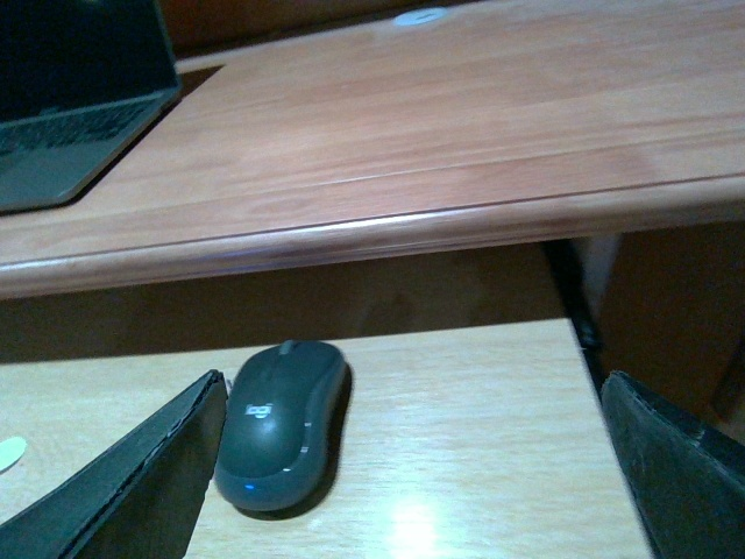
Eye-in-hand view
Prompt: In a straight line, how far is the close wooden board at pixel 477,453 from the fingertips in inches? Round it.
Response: 6 inches

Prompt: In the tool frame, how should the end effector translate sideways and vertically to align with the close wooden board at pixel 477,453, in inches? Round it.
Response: 2 inches to the right, 4 inches down

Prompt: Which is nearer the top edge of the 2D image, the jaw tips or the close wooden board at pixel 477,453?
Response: the jaw tips

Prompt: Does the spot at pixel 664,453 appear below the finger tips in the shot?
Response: yes

